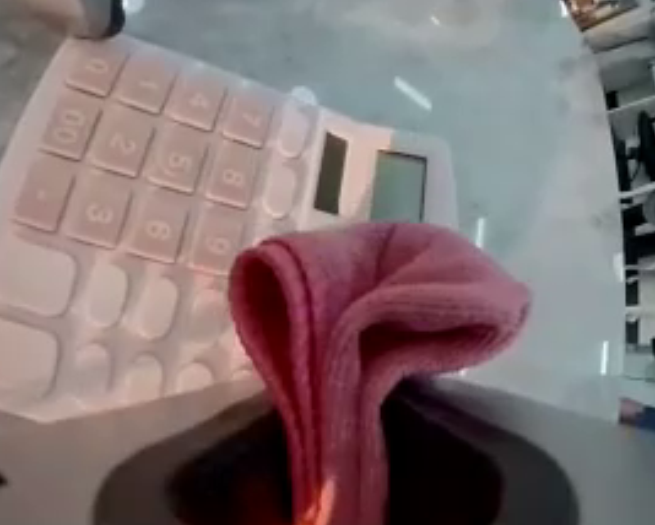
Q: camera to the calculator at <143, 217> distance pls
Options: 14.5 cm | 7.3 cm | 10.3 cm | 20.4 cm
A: 10.3 cm
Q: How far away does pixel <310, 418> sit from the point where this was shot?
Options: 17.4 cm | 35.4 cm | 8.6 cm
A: 8.6 cm
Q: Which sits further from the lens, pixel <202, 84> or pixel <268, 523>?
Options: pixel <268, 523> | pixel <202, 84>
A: pixel <202, 84>
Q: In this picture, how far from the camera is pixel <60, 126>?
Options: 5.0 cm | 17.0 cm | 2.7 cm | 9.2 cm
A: 9.2 cm
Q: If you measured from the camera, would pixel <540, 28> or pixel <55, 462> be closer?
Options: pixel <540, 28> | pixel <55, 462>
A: pixel <55, 462>
